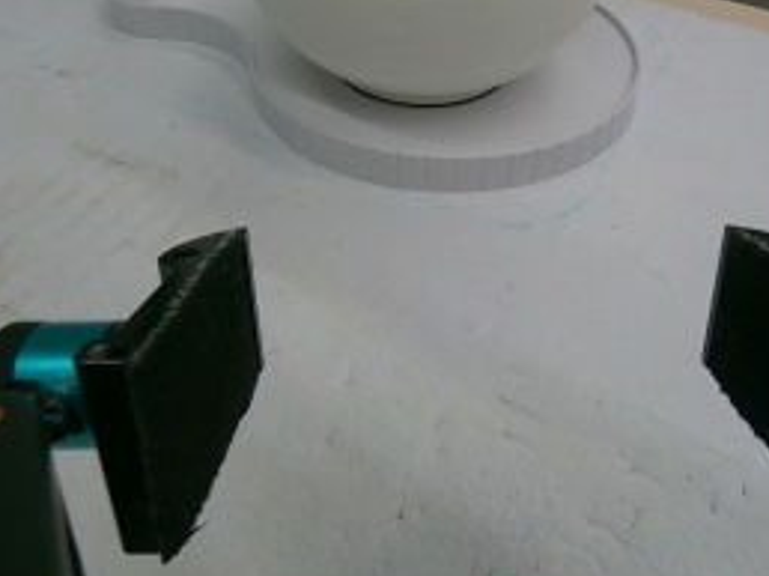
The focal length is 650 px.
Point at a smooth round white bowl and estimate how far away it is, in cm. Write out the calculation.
Pixel: (424, 46)
Endpoints: (275, 25), (576, 25)
Apparent size = 576 - 275 = 301 px
True size: about 10.1 cm
Distance from the camera = focal length * true size / apparent size = 650 * 10.1 / 301 = 21.8 cm
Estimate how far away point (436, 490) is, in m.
0.161
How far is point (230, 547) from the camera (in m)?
0.150
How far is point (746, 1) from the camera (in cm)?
179.0
